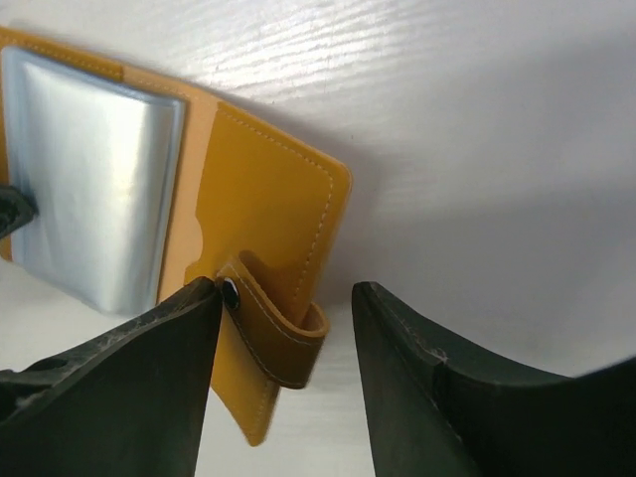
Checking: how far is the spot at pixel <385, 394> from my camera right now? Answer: Its depth is about 4.2 inches.
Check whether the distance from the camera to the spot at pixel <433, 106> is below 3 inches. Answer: no
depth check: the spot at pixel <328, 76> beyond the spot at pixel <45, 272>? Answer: no
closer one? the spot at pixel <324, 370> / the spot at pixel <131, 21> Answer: That would be the spot at pixel <131, 21>.
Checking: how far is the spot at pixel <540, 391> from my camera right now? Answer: Depth: 1.8 inches.
